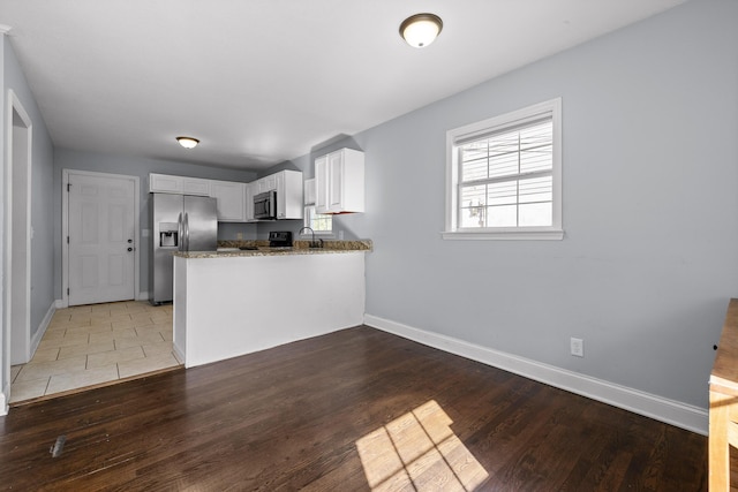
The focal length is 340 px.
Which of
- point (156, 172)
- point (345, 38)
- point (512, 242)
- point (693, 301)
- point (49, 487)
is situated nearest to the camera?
point (49, 487)

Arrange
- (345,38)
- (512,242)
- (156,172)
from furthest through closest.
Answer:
1. (156,172)
2. (512,242)
3. (345,38)

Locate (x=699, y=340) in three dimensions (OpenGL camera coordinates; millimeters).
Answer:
(1836, -526, -1898)

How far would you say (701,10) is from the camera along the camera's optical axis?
6.19 feet

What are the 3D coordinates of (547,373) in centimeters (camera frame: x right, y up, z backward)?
(130, -94, -250)

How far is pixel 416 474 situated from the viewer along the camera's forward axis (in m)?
1.56

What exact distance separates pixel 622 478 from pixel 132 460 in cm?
227

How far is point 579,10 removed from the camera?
2012 millimetres

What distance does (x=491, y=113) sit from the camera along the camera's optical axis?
2.84m

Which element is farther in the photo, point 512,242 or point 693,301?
point 512,242

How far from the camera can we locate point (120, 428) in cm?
191

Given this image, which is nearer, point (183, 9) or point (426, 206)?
point (183, 9)

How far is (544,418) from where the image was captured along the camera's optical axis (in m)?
2.02

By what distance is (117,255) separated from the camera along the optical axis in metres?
5.50

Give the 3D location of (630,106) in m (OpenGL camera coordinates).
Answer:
(1.63, 0.87, -2.13)

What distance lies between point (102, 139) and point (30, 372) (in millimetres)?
3295

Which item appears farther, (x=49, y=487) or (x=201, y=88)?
(x=201, y=88)

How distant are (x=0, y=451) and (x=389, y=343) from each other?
2.66m

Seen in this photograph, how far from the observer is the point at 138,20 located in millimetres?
2082

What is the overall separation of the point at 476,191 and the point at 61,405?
3381 millimetres

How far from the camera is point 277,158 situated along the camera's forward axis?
5.69m

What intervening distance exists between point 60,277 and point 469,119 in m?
6.00

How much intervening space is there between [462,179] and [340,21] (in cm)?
166
